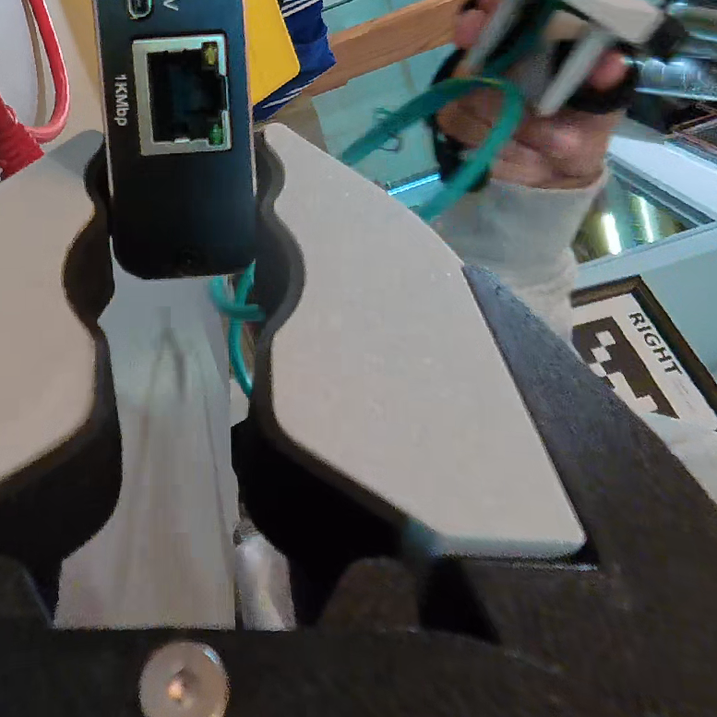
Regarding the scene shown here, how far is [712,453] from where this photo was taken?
0.48 m

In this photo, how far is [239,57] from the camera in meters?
0.10

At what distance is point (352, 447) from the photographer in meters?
0.08

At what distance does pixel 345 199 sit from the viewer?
0.10m

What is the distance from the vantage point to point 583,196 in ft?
1.46

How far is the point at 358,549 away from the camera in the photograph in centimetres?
7.5
